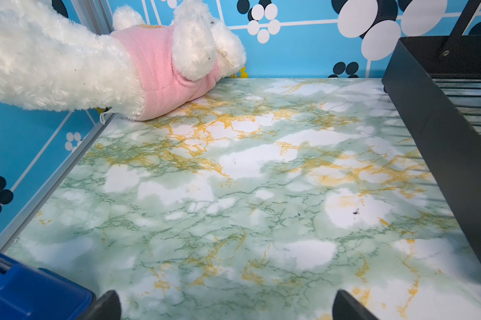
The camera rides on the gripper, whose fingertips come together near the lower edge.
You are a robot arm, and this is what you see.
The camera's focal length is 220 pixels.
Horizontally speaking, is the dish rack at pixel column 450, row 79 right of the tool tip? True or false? true
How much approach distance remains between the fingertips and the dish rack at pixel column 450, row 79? 264 millimetres
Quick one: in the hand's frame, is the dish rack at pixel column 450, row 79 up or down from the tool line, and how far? up by 67 millimetres
